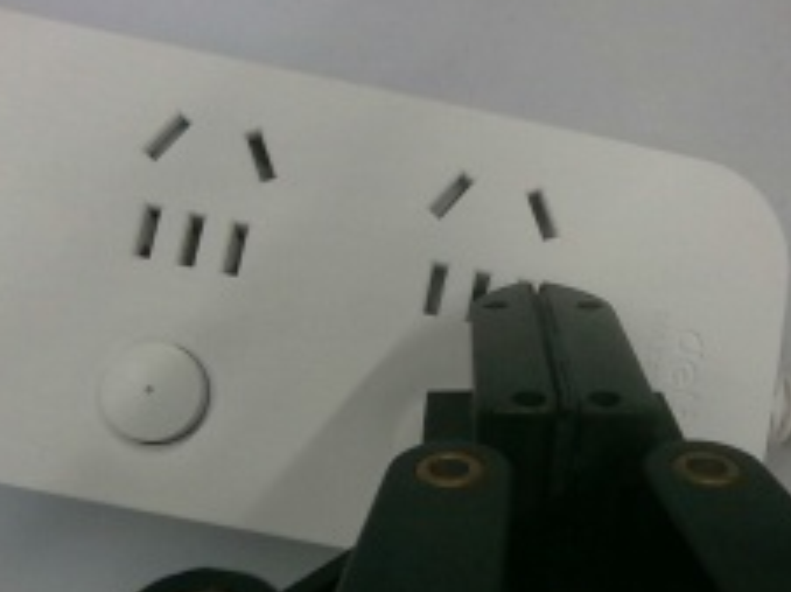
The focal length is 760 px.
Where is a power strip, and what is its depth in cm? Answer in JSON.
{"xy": [124, 253], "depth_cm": 11.0}
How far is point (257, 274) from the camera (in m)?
0.111
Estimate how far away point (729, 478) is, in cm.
7.7
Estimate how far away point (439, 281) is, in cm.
11.5
